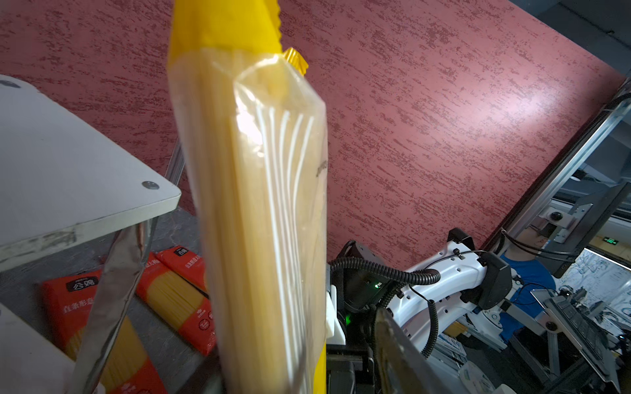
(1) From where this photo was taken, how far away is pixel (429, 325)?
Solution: Roughly 38 centimeters.
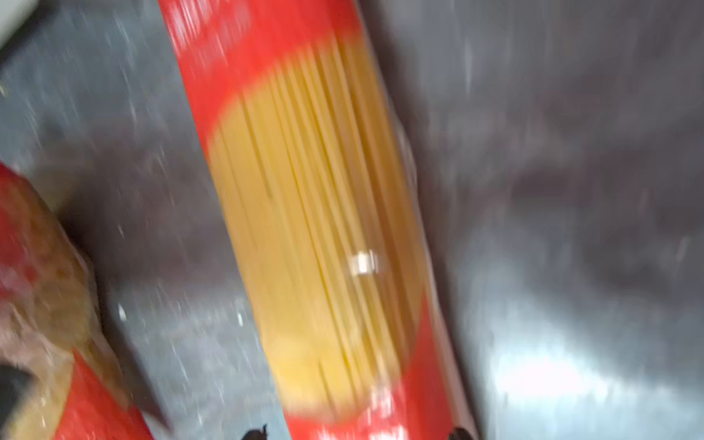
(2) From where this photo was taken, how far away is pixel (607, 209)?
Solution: Roughly 11 centimeters.
